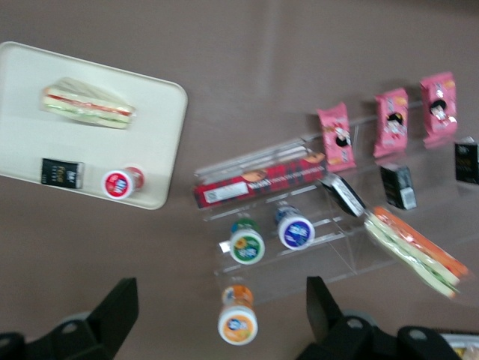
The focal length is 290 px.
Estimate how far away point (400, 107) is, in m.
0.534
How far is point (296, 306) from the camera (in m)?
0.661
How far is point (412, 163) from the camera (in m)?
0.614
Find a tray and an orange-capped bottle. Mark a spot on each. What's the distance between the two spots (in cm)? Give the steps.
Tray: at (22, 135), depth ≈ 59.1 cm
Orange-capped bottle: at (238, 323), depth ≈ 41.0 cm
Offset in the image plane ≈ 53.9 cm
Depth offset = 59.1 − 41.0 = 18.1 cm
Total distance = √(offset in the image plane² + depth offset²) = √(53.9² + 18.1²) = 56.9 cm
